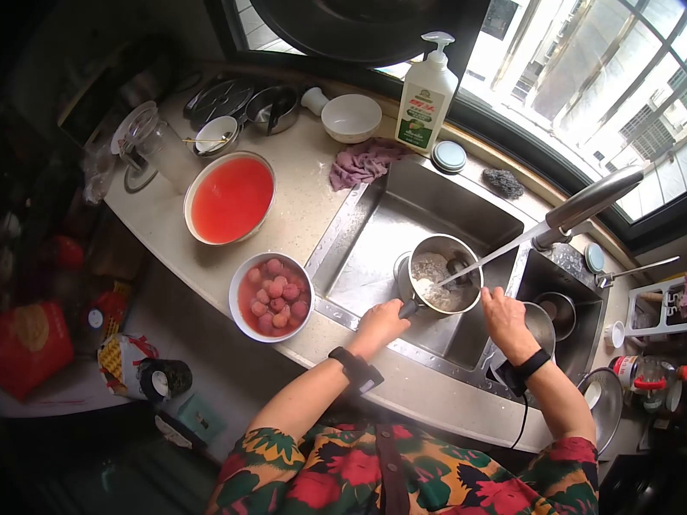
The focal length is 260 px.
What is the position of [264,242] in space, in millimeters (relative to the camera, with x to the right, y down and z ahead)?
(-163, -29, 523)

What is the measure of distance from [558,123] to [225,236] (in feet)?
3.190

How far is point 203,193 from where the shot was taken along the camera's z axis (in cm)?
45.8

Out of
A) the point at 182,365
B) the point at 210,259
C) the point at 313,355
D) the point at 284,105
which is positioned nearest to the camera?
the point at 313,355

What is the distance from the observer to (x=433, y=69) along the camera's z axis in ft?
1.125

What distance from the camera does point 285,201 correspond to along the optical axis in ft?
1.770

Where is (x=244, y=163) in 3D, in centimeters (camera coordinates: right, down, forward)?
(-19.0, -17.6, 45.4)

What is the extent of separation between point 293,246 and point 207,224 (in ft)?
0.579

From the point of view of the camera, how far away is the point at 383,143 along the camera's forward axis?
56.8 centimetres

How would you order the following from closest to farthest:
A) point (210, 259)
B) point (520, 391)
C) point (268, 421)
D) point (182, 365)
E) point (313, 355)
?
point (268, 421)
point (520, 391)
point (313, 355)
point (210, 259)
point (182, 365)

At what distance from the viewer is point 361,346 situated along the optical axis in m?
0.365

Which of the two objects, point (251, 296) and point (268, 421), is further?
point (251, 296)

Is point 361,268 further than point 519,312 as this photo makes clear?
Yes

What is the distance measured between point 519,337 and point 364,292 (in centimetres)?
40.3

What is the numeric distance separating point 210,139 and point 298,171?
0.890 ft

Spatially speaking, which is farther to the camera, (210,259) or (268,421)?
(210,259)

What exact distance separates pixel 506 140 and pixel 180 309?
1452 millimetres

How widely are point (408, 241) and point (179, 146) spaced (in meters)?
0.632

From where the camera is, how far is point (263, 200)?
448mm

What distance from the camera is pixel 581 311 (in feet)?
1.671

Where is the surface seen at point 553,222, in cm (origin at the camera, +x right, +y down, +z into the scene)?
(24.5, -4.2, 23.4)

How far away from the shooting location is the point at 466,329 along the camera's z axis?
623mm

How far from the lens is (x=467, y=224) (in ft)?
2.300
